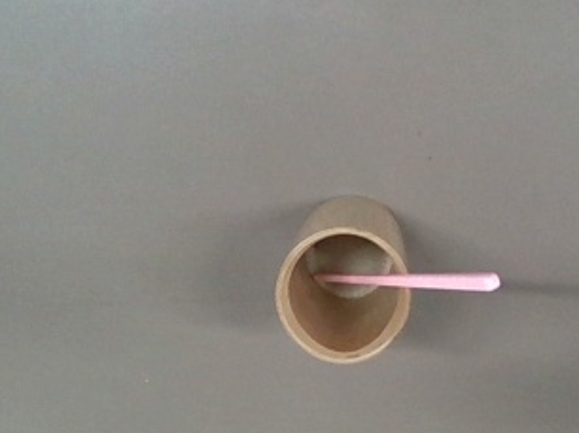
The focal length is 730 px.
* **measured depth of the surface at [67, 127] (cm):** 56.8
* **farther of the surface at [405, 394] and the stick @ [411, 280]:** surface at [405, 394]
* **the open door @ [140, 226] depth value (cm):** open door not visible
